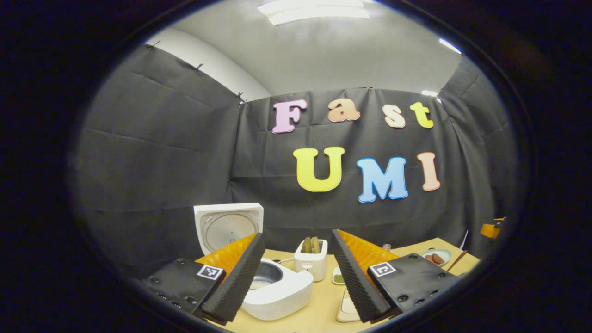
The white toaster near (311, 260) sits 44.9 cm from the camera.
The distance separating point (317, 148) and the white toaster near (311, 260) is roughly 78.5 cm.
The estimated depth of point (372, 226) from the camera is 80.0 cm.
